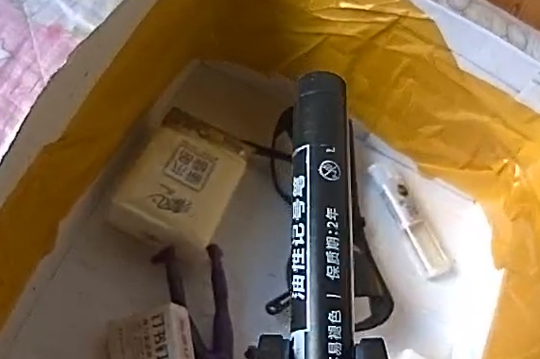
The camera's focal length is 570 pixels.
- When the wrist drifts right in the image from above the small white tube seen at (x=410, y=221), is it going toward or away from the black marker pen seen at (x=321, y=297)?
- away from
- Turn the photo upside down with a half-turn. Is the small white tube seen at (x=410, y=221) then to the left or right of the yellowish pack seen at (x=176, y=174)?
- left
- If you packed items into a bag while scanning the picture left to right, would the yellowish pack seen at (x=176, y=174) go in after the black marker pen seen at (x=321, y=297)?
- no
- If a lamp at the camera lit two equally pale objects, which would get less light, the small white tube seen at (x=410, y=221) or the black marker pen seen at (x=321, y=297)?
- the small white tube
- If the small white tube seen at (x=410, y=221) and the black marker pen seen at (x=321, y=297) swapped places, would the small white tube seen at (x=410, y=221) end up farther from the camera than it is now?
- no
